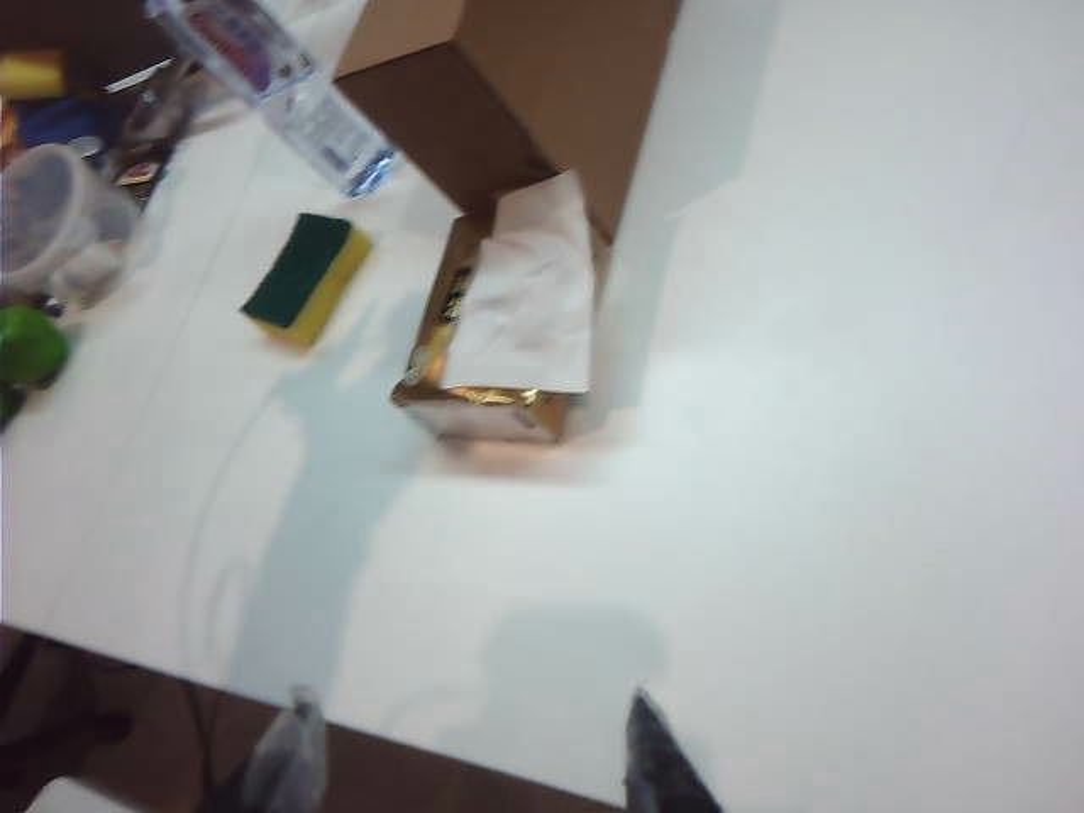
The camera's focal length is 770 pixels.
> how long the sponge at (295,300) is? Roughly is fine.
Approximately 4 inches.
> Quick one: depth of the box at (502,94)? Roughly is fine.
Approximately 16 inches.
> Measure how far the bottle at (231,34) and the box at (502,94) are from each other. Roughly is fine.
Approximately 11 inches.
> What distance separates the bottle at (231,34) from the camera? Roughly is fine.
Approximately 22 inches.
